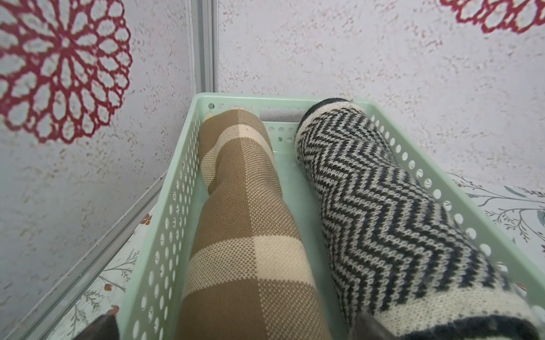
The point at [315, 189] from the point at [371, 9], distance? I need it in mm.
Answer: Around 256mm, point to point.
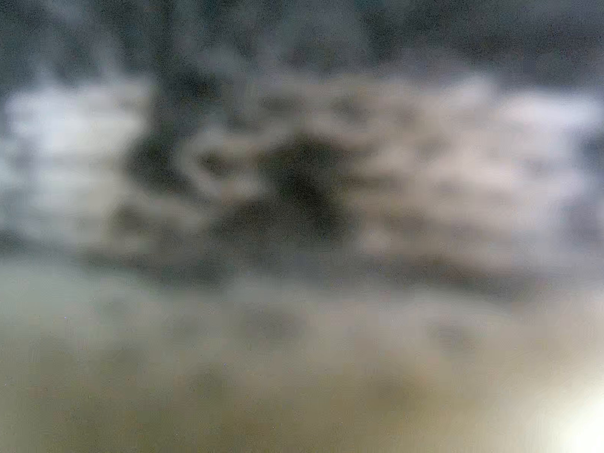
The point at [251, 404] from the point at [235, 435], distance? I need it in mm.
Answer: Around 6mm, point to point.
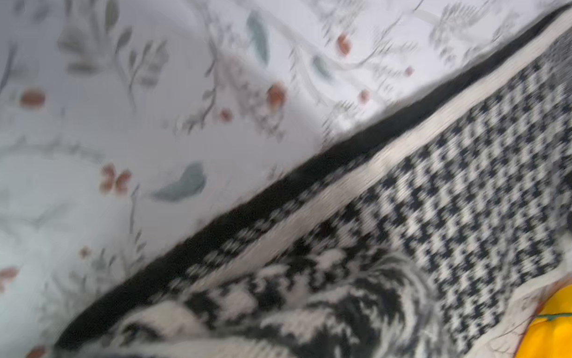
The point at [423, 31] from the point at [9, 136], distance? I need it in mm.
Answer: Around 222mm, point to point.
